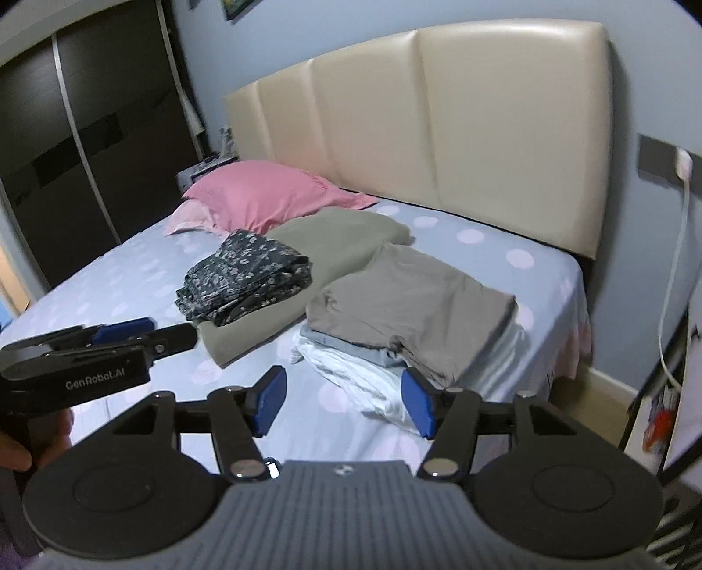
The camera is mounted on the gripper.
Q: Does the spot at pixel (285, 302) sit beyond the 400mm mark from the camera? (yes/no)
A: Yes
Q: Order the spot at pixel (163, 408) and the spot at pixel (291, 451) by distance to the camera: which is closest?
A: spot at pixel (163, 408)
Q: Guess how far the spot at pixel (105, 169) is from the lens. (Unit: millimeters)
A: 1891
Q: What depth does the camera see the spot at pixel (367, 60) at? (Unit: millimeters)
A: 782
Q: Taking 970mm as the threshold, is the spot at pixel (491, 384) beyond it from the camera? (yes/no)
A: No
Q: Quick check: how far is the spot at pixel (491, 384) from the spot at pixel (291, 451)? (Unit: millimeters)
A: 305
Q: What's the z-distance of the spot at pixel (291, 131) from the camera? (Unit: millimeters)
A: 1260
